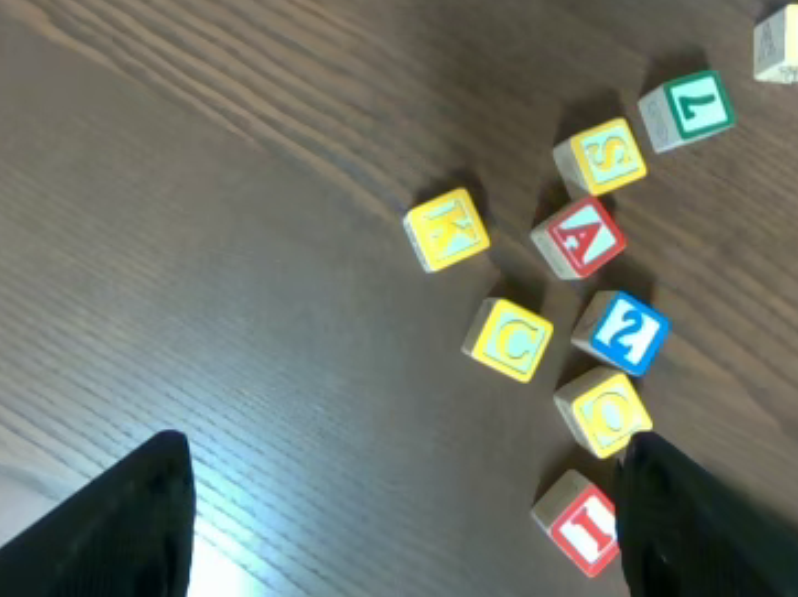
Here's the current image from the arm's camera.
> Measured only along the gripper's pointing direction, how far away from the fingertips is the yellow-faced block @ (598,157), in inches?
about 9.7 inches
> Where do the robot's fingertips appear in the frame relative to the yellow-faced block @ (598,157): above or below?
below
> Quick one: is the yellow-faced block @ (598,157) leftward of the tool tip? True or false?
false
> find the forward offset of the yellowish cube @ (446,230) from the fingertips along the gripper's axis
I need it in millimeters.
about 223 millimeters
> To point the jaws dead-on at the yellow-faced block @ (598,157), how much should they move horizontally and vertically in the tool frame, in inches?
3.7 inches to the right and 1.9 inches down
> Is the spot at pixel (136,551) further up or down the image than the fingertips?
down
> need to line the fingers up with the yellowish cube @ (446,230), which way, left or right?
right
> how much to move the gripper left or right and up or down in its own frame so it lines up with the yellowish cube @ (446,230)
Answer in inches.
0.8 inches to the right and 3.0 inches down
